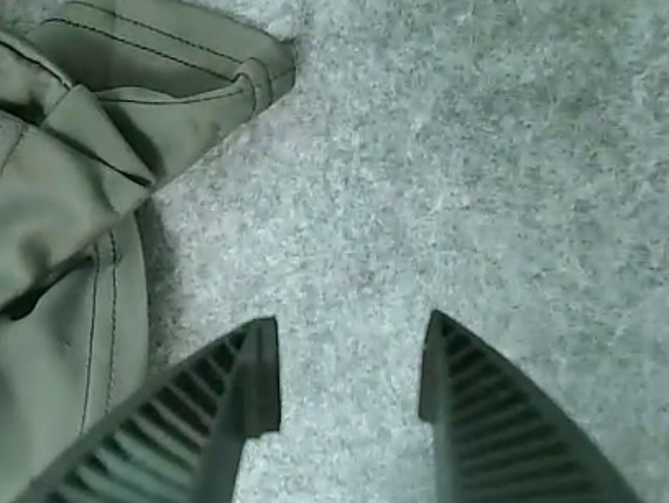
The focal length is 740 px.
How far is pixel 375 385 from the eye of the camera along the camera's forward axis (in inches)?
9.98

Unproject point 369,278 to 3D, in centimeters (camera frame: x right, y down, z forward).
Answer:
(1.1, 0.9, 24.8)

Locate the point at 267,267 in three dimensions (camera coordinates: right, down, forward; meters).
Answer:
(-0.023, 0.005, 0.249)

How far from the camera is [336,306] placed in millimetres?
250

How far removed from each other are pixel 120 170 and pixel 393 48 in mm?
94

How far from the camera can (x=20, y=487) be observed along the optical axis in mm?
222

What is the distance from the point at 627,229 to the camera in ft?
0.80

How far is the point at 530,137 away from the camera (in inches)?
9.40

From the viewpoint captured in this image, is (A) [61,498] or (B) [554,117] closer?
(A) [61,498]

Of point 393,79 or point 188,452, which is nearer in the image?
point 188,452

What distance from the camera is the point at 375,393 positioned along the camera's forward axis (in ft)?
0.83

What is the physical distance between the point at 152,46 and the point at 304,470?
0.15 meters

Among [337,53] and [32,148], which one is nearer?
[32,148]

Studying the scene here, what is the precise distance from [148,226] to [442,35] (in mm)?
115

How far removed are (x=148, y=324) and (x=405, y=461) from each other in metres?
0.10

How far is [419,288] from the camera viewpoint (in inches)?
9.76

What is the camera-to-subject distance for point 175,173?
0.23 meters
